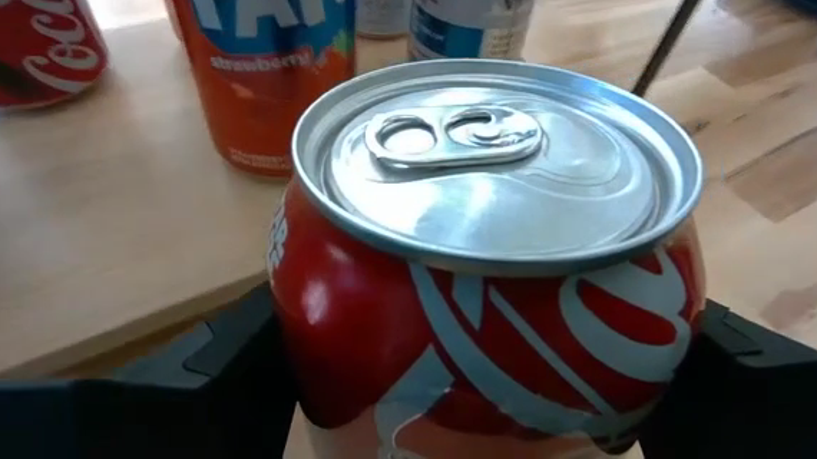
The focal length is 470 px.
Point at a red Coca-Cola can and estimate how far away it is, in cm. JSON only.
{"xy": [493, 230], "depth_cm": 6.6}
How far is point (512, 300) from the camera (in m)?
0.060
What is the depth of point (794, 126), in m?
0.344
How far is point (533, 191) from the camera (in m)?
0.073
